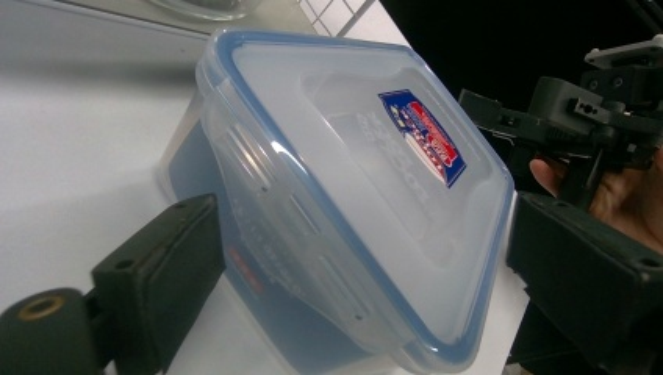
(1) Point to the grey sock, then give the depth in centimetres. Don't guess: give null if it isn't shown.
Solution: null
